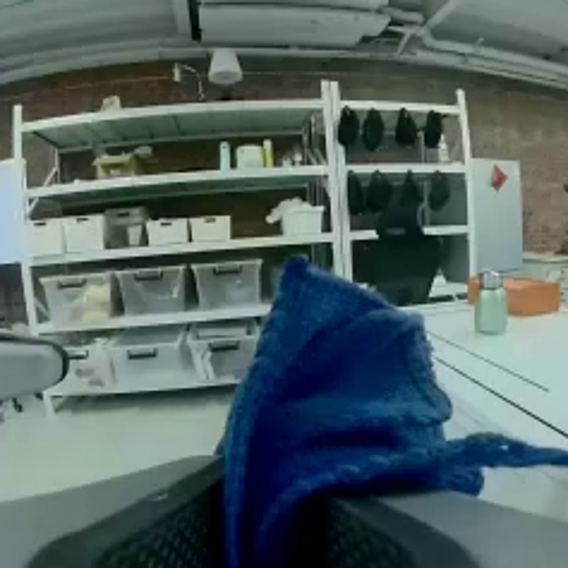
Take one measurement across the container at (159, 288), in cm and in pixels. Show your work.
Physical size ~ 41.0 cm
Edges: (120, 293), (184, 288)
Size in the image = sqrt((184 - 120)**2 + (293 - 288)**2) = 64 px
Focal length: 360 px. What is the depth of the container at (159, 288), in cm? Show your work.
Distance from the camera = focal length * physical size / size in the image = 360 * 41.0 / 64 = 230.6 cm
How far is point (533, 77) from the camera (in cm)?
288.3
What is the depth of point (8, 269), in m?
2.439
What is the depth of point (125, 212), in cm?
209.1
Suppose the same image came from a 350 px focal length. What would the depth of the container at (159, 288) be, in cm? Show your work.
Distance from the camera = focal length * physical size / size in the image = 350 * 41.0 / 64 = 224.2 cm
